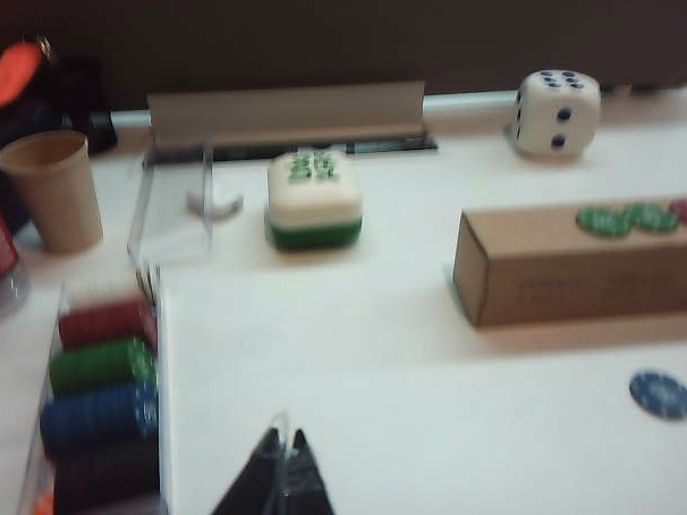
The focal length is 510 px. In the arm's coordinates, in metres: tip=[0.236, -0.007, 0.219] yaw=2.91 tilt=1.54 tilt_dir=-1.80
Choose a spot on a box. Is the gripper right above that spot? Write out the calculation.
Box: pixel (529, 266)
Where the gripper would land: below the picture
Gap right in the picture ≈ 0.141 m
Gap up in the picture ≈ 0.251 m
Picture right, in the arm's axes = (cos(yaw), sin(yaw)) = (cos(2.91), sin(2.91)) = (-0.973, 0.230)
Picture up, in the arm's axes = (-sin(yaw), cos(yaw)) = (-0.230, -0.973)
Move = gap right × picture right + gap up × picture up = 0.141 × (-0.973, 0.230) + 0.251 × (-0.230, -0.973) = (-0.195, -0.212) m
Goal = tip + move = (0.236, -0.007) + (-0.195, -0.212) = (0.041, -0.219) m
Length of the move = √((-0.195)² + (-0.212)²) = 0.288 m
Lined up (within 0.02 m)? 0.288 ≥ 0.02, so no
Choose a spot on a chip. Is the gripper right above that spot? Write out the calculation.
Chip: pixel (660, 395)
Where the gripper would land: below the picture
Gap right in the picture ≈ 0.215 m
Gap up in the picture ≈ 0.185 m
Picture right, in the arm's axes = (cos(yaw), sin(yaw)) = (cos(2.91), sin(2.91)) = (-0.973, 0.230)
Picture up, in the arm's axes = (-sin(yaw), cos(yaw)) = (-0.230, -0.973)
Move = gap right × picture right + gap up × picture up = 0.215 × (-0.973, 0.230) + 0.185 × (-0.230, -0.973) = (-0.252, -0.131) m
Goal = tip + move = (0.236, -0.007) + (-0.252, -0.131) = (-0.016, -0.138) m
Length of the move = √((-0.252)² + (-0.131)²) = 0.284 m
Lined up (within 0.02 m)? 0.284 ≥ 0.02, so no
